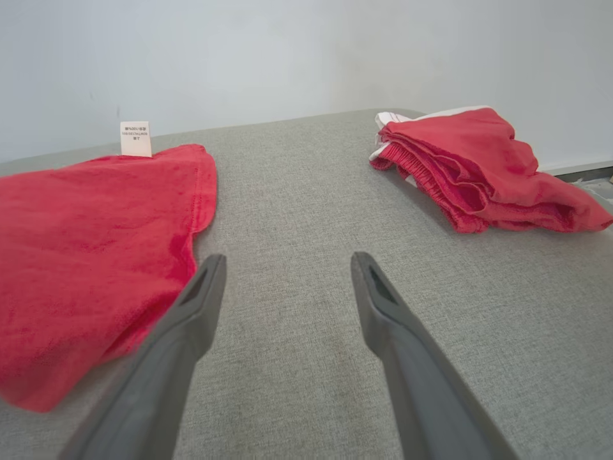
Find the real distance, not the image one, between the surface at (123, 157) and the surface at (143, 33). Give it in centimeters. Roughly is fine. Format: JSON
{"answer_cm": 32}

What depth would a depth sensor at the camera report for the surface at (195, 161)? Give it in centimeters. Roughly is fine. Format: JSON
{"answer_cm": 27}

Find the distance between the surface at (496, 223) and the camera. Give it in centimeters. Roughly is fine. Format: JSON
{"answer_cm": 23}

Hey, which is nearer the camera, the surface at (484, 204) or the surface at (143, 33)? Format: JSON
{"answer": "surface at (484, 204)"}

